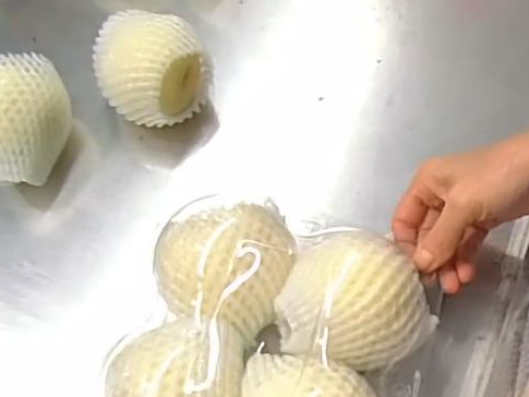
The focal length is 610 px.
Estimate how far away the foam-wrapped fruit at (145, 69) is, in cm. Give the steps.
Endpoints: (93, 69), (211, 69)
True size ≈ 9.9 cm
Apparent size = 211 − 93 = 118 px
Depth = focal length × true size ÷ apparent size = 610 × 9.9 ÷ 118 = 51.2 cm
